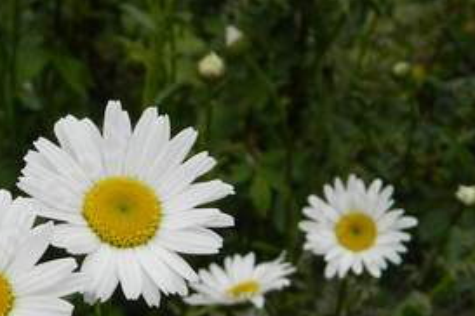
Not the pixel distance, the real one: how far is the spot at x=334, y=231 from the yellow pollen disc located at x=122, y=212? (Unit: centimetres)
The spot at x=334, y=231 and the yellow pollen disc located at x=122, y=212 are 13.1 centimetres apart.
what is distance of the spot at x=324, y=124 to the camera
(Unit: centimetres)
The spot at x=324, y=124 appears at a camera distance of 49.8 centimetres.
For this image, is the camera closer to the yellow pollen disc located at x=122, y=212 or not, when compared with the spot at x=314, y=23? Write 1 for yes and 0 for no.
1
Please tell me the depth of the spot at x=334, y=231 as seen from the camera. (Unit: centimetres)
From the viewpoint of this photo, the spot at x=334, y=231 is 40.5 centimetres away.
